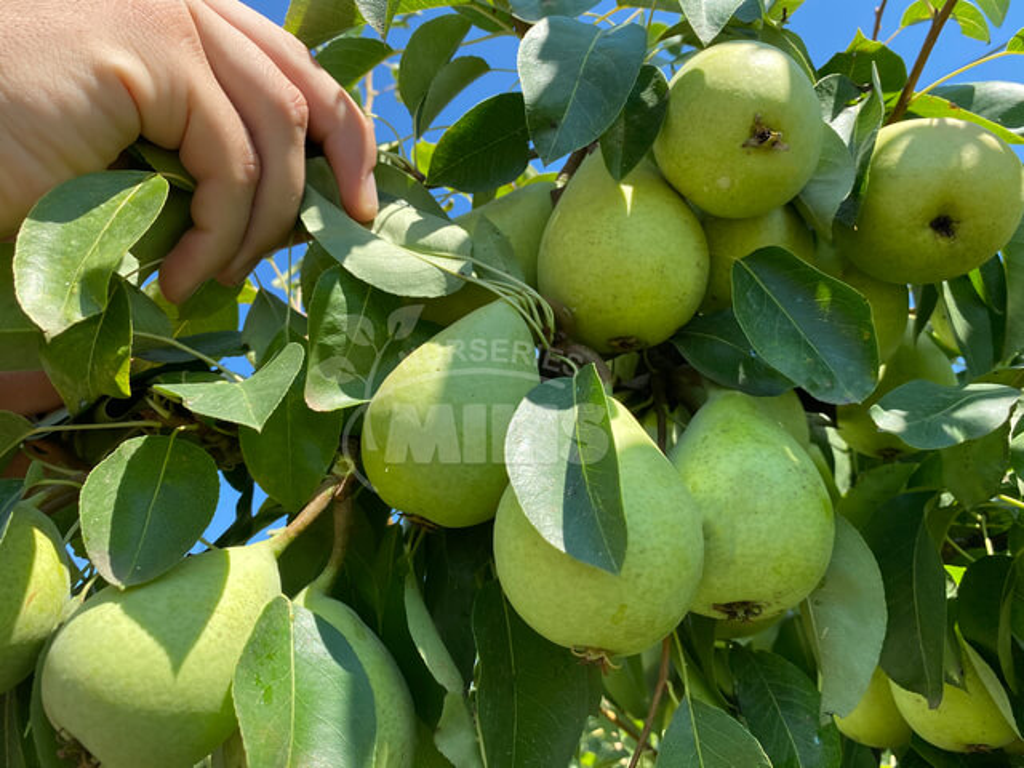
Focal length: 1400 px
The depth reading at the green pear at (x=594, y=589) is 441 millimetres.
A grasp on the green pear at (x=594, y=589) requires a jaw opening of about 68 millimetres.
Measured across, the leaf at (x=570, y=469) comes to 35 millimetres.
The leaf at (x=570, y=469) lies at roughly 453 millimetres from the camera.
